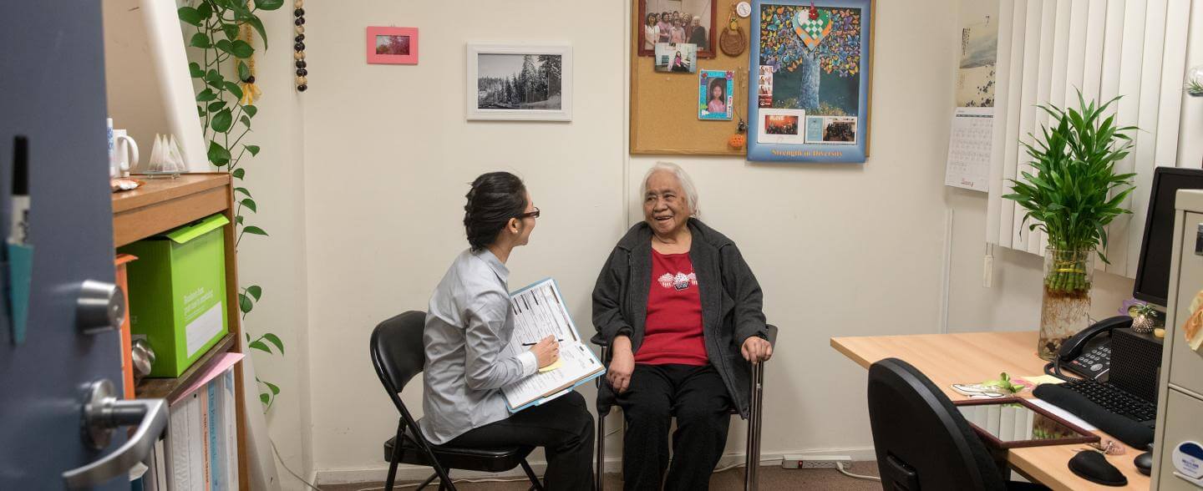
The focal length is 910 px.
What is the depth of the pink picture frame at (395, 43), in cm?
326.6
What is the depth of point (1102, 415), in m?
1.984
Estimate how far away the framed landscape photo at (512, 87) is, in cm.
332.4
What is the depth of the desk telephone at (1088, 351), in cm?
233.2
